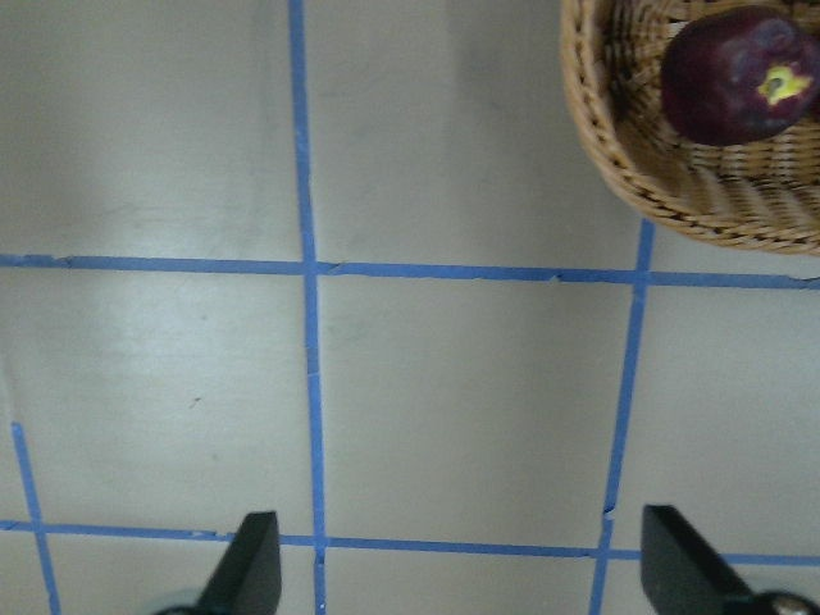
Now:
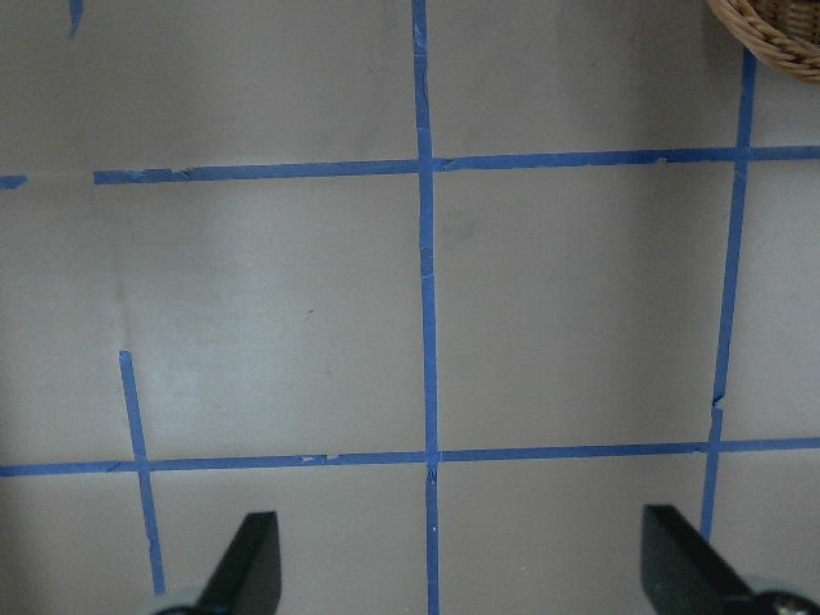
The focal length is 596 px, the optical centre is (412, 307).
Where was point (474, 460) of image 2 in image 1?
[361, 548]
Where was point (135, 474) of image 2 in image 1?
[32, 534]
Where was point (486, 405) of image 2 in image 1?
[372, 498]
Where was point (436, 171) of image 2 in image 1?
[321, 274]
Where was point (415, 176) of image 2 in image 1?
[300, 277]
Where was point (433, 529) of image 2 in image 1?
[321, 607]
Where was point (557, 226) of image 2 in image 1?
[446, 335]
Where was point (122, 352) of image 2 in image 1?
[13, 424]
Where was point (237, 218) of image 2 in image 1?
[120, 307]
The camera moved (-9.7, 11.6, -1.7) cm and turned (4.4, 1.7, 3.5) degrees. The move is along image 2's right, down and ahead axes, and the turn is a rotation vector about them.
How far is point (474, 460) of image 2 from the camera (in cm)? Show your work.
Same point in image 1: (361, 548)
Lens distortion: small
Corrected for the turn = (361, 548) rotated by (-4.4, -1.7, -3.5) degrees = (358, 607)
Disparity in y = 607 - 460 = 147 px
Pixels from centre = 607 - 307 = 300 px
Depth = (focal length * move down - pixels from centre * move ahead) / disparity = (596 * 11.6 - 300 * (-1.7)) / 147 = (6913.6 - (-510)) / 147 = 7423.6 / 147 = 50.5 cm
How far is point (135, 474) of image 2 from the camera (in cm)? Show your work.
Same point in image 1: (32, 534)
Lens distortion: small
Corrected for the turn = (32, 534) rotated by (-4.4, -1.7, -3.5) degrees = (10, 618)
Disparity in y = 618 - 474 = 144 px
Pixels from centre = 618 - 307 = 311 px
Depth = (focal length * move down - pixels from centre * move ahead) / disparity = (596 * 11.6 - 311 * (-1.7)) / 144 = (6913.6 - (-528.7)) / 144 = 7442.3 / 144 = 51.7 cm
